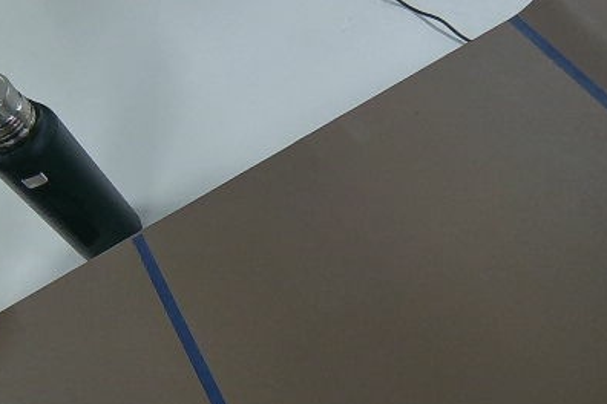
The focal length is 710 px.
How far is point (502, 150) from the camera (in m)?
0.599
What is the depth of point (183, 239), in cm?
61.2
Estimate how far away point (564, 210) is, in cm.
56.2
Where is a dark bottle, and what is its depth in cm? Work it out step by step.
Position in the image: (26, 144)
Edge pixels: (17, 192), (73, 136)
Apparent size = √((73 - 17)² + (192 - 136)²) = 79 px
Actual size ≈ 6.6 cm
Distance from the camera = focal length × actual size / apparent size = 710 × 6.6 / 79 = 59.3 cm
